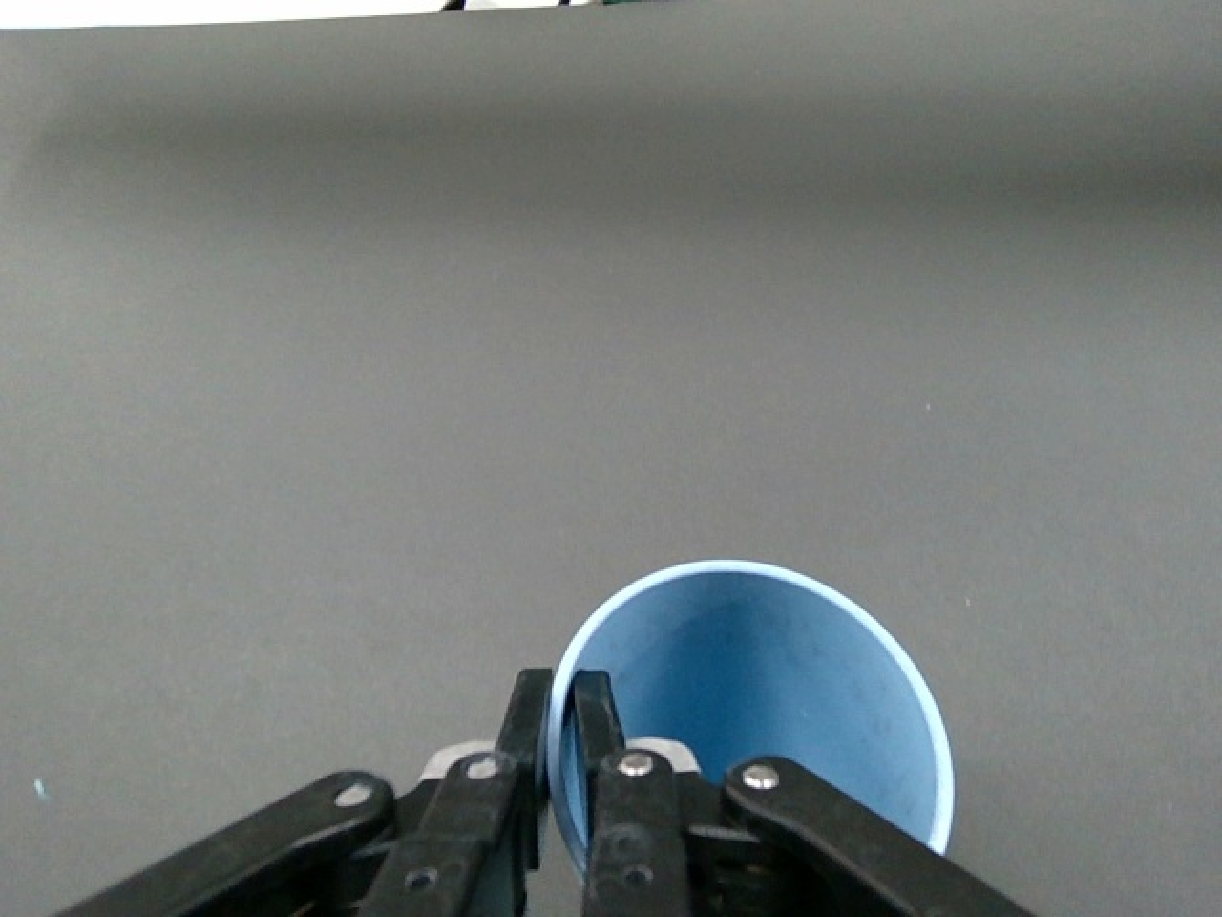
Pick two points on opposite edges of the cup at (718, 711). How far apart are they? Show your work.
Actual size ≈ 7.7 cm
Endpoints: (551, 718), (934, 702)
Size in the image = sqrt((934 - 551)^2 + (718 - 702)^2) = 383 px
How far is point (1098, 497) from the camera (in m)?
0.292
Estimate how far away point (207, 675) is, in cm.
27.3
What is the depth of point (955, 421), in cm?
31.3
